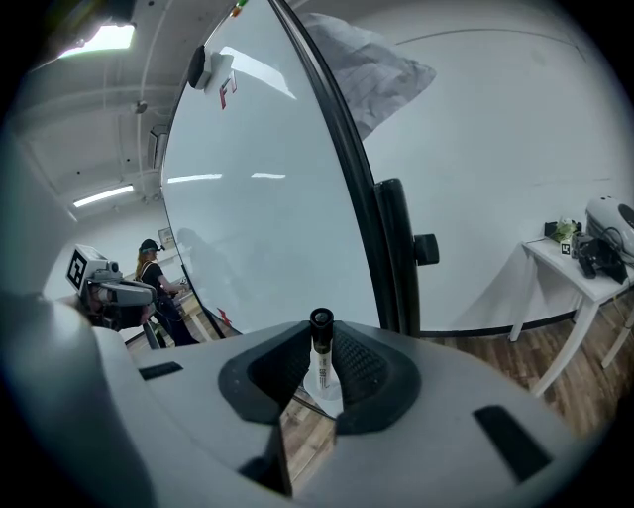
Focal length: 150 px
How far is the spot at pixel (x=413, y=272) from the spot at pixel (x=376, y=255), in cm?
3.3
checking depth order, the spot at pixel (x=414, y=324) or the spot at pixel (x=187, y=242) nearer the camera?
spot at pixel (x=414, y=324)
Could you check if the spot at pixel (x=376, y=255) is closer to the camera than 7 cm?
nope
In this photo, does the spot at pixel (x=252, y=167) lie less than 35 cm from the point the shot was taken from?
yep
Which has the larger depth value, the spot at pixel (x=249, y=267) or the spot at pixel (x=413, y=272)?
spot at pixel (x=249, y=267)
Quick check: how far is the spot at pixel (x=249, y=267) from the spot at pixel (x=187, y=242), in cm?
53.5
